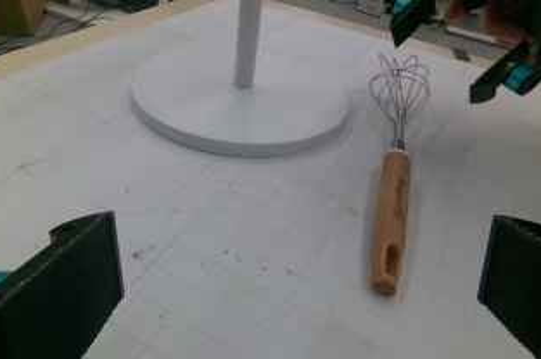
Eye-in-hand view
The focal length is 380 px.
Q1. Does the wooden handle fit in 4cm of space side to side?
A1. yes

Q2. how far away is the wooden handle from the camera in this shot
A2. approx. 23.9cm

